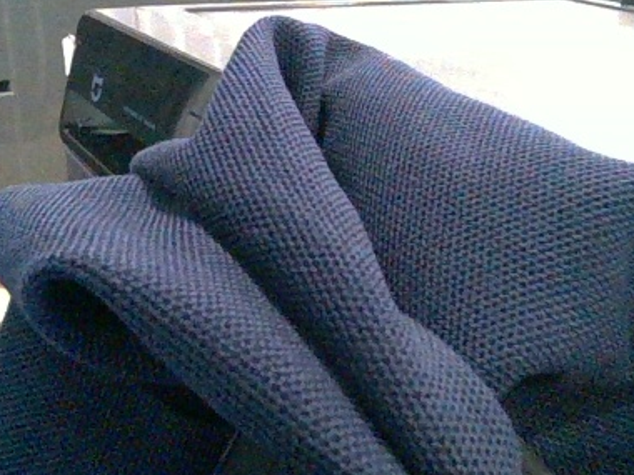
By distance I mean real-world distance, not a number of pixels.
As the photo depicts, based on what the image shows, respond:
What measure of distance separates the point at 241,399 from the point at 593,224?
0.043m

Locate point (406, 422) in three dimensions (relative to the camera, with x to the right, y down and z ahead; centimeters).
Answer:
(0.8, 1.7, 6.3)

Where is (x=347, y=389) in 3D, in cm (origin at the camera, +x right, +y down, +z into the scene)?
(0.3, 1.4, 6.5)

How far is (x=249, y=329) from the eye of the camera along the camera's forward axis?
63 millimetres

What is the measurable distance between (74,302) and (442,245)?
0.137 feet

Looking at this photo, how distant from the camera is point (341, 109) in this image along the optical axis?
0.291 feet

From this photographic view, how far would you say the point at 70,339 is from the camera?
75 millimetres

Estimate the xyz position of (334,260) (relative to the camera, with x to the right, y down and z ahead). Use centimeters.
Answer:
(0.2, 0.2, 6.6)

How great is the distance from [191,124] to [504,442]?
0.269 meters

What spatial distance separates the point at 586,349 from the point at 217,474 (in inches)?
1.64

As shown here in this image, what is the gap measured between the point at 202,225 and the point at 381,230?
21 millimetres

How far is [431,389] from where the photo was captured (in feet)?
0.209

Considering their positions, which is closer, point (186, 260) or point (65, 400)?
point (186, 260)

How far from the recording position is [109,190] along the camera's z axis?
79mm

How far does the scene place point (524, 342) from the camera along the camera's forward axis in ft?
0.238

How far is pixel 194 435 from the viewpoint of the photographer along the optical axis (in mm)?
88

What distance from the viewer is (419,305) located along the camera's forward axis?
0.245 ft

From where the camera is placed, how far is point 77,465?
0.090 metres

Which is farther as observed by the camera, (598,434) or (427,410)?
(598,434)

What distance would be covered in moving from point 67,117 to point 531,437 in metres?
0.387

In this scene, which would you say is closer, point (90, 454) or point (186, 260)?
point (186, 260)
